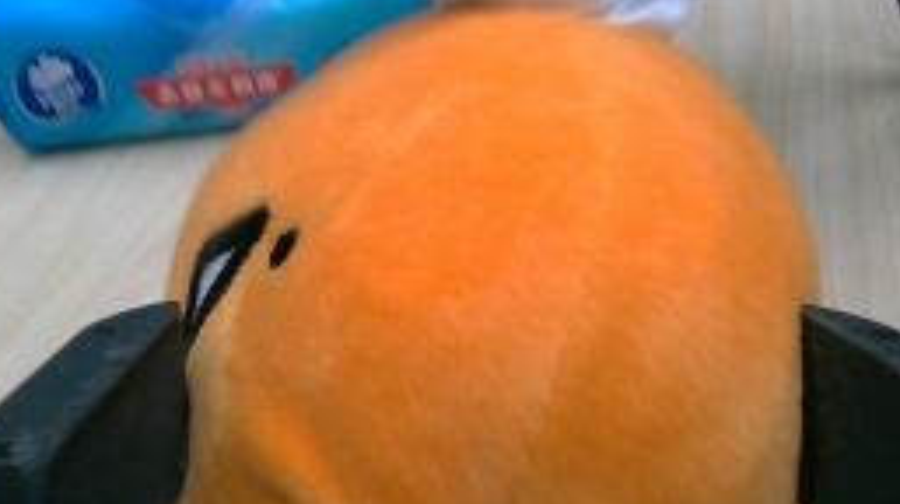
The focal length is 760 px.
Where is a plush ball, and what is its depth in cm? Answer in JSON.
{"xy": [492, 271], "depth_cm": 7.8}
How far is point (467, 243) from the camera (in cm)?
8.3
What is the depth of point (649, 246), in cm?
7.9
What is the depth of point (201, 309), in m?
0.09
